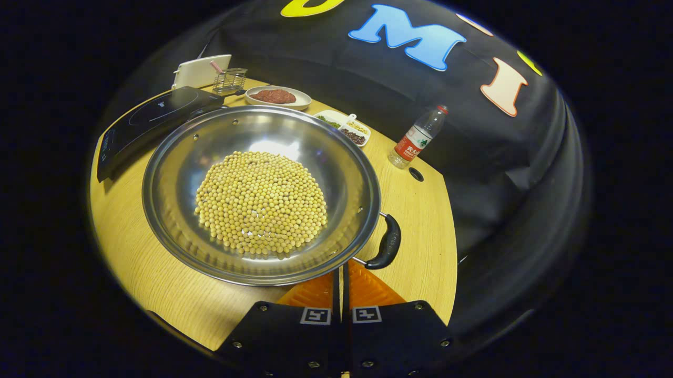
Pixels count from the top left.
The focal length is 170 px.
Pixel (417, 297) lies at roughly 19.2 cm from the camera.
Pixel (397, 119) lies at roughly 49.6 cm from the camera.
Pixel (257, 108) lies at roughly 20.1 cm from the camera.
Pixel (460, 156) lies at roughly 47.6 cm from the camera.
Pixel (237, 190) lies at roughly 17.4 cm from the camera.
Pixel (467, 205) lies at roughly 54.4 cm from the camera.
